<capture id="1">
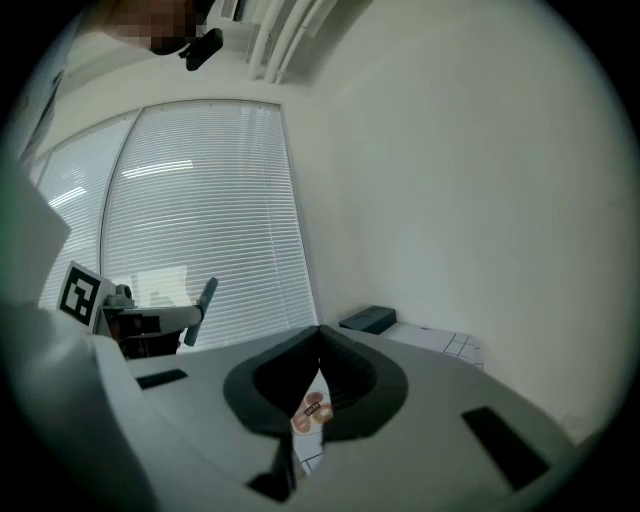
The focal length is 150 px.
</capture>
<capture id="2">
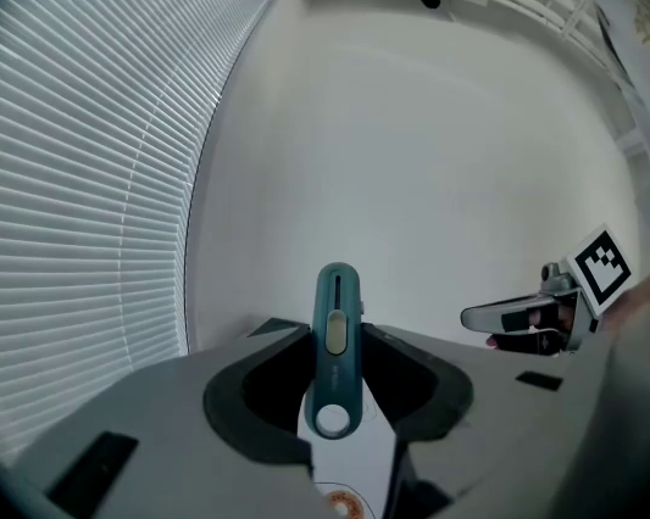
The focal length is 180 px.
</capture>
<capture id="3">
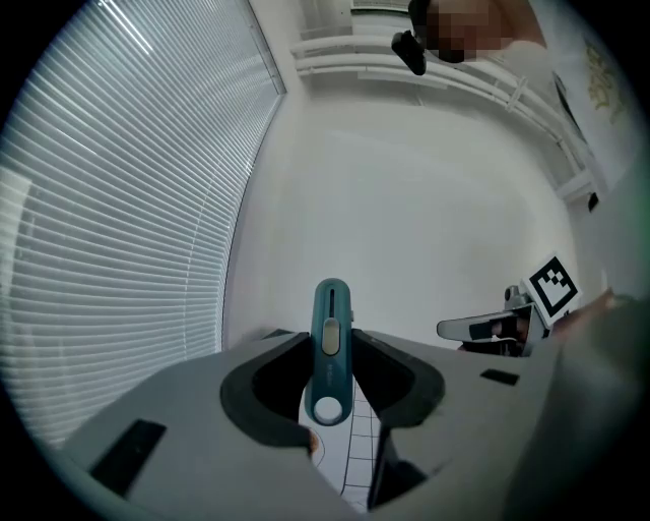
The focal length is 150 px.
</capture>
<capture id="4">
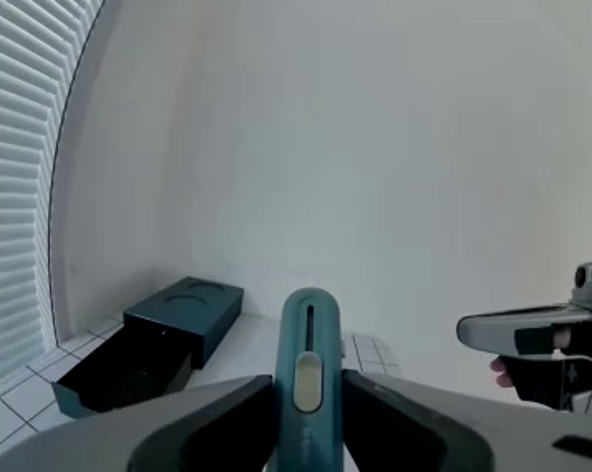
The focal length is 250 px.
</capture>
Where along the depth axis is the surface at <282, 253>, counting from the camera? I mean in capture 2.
Approximately 64.9 cm.
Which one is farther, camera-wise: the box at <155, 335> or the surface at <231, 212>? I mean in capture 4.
The surface at <231, 212>, I'd say.
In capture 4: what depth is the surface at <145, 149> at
About 47.9 cm.
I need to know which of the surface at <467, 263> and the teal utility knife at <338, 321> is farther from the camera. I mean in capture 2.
The surface at <467, 263> is the farther one.
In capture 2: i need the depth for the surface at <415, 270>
Roughly 57.9 cm from the viewpoint.
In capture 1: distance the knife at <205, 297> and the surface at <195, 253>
roughly 56.2 cm
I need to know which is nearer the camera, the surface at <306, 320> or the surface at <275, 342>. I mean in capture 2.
The surface at <275, 342> is nearer.
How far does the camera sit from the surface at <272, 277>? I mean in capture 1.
Estimated at 70.4 cm.
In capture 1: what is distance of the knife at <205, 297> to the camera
It's roughly 17.7 cm from the lens.
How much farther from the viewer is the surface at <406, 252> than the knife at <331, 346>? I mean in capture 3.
Close to 62.0 cm.
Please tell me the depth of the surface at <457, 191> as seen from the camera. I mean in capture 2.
54.2 cm, roughly.
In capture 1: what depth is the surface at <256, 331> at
Estimated at 62.8 cm.
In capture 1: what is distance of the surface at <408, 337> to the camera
The camera is 48.9 cm from the surface at <408, 337>.
